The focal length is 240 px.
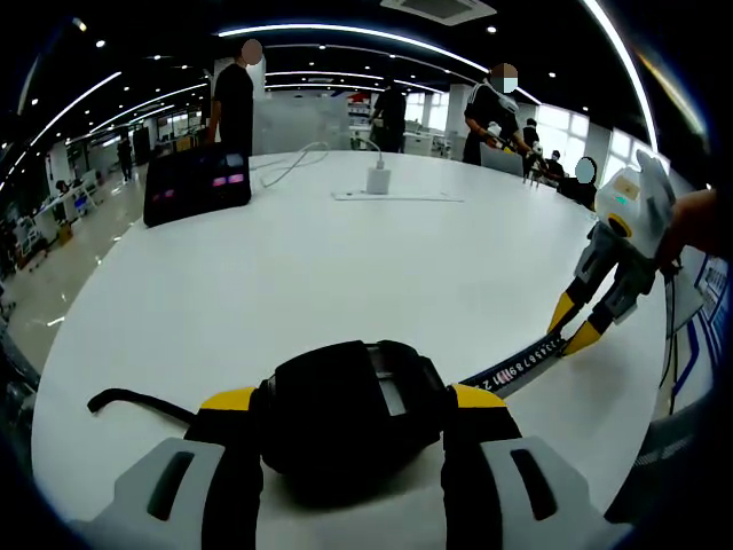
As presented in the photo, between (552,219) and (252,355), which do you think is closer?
(252,355)

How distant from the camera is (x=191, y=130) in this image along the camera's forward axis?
3262 mm

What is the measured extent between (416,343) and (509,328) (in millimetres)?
109

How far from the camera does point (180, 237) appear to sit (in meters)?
0.309

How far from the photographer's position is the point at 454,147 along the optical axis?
3.646 meters

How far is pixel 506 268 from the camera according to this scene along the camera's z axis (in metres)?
0.306

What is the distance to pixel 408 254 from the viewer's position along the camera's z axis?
30.7 cm

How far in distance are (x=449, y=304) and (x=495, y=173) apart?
117.4 cm

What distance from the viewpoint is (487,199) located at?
579 millimetres

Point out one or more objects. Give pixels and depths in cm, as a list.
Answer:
- blade [521,364]: 16.1 cm
- black tape measure case [352,402]: 7.0 cm
- table [269,218]: 36.7 cm

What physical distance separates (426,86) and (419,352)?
6.928 m

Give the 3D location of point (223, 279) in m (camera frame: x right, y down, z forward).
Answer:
(-0.152, 0.000, 0.242)

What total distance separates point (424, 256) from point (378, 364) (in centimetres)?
25.0

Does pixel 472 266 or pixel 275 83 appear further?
pixel 275 83

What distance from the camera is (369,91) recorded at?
188.21 inches

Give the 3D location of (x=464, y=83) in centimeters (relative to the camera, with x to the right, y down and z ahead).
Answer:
(254.3, -475.6, 401.8)

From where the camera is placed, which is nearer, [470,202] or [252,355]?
[252,355]

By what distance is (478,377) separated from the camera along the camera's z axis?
15.2cm
